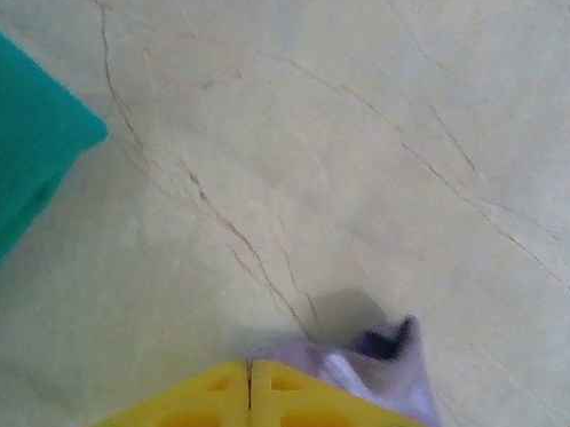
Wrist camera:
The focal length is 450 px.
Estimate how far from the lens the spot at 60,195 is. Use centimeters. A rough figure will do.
~8 cm.
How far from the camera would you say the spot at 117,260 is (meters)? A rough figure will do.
~0.08 m.
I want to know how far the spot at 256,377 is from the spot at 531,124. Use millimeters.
~101 mm.
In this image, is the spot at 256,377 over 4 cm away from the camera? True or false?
True.
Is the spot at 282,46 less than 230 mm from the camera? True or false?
True.
